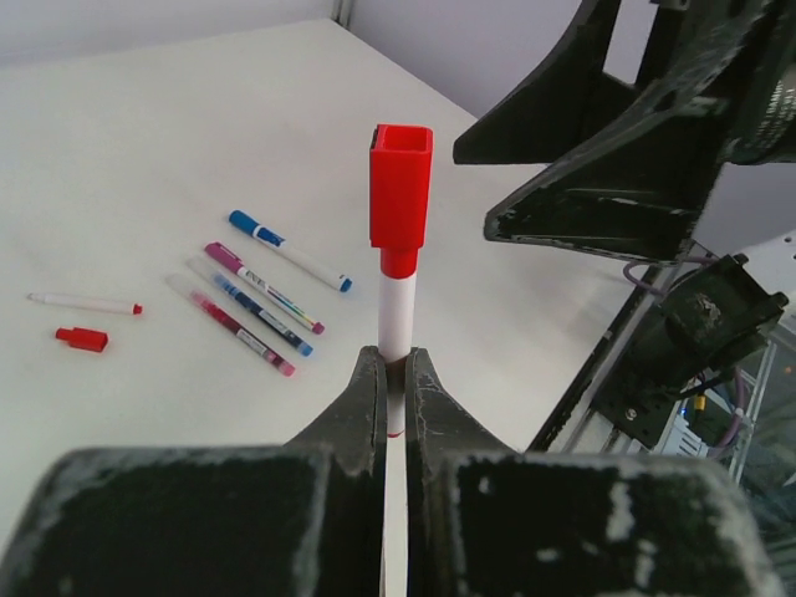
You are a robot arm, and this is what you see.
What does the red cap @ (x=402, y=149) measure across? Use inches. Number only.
0.5
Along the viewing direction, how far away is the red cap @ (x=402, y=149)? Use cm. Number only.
9.8
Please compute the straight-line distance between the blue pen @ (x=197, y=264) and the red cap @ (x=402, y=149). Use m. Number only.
0.406
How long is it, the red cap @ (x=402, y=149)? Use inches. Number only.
1.4
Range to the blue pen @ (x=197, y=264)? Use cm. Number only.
45.5
